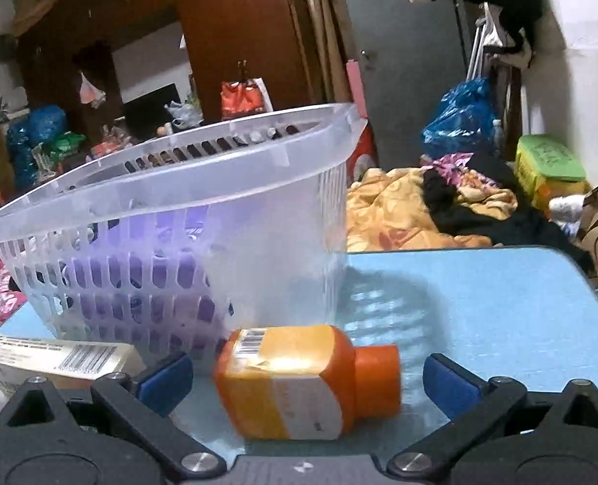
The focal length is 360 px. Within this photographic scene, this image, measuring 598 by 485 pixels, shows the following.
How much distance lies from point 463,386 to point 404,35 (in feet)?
8.653

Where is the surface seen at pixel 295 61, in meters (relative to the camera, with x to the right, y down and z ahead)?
(-0.026, -1.165, 2.130)

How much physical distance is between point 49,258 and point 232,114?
2.311 meters

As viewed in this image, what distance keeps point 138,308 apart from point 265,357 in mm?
94

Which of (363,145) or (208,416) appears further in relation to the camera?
(363,145)

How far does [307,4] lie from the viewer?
2216mm

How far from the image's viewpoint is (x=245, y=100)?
2.245 meters

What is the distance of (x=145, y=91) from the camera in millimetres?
2933

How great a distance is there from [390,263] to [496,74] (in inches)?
60.09

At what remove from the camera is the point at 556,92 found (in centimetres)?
88.3

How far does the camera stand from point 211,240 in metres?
0.154

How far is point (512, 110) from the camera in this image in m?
1.237

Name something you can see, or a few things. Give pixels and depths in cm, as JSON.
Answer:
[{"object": "basket", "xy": [197, 198], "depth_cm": 13.5}, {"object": "medicine box", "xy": [60, 359], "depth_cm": 13.2}, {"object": "orange bottle", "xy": [298, 382], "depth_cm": 13.5}]

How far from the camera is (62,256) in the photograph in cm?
18.5

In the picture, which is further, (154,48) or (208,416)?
(154,48)

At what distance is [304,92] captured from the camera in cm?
221.6

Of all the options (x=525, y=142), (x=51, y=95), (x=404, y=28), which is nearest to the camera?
(x=525, y=142)

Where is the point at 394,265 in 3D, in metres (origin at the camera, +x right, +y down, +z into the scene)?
(0.077, 0.018, 0.286)
